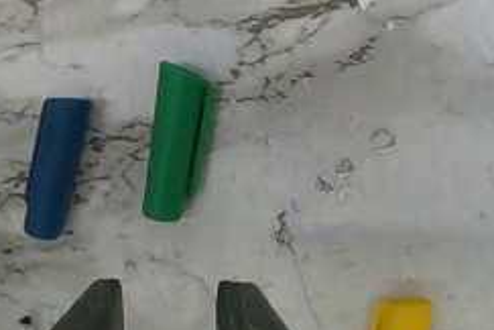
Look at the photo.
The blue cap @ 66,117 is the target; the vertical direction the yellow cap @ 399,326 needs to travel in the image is up.
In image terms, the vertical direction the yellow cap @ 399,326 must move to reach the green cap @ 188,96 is up.
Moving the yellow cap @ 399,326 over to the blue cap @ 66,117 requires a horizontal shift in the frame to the left.
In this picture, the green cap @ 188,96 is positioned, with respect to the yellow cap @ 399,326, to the left.
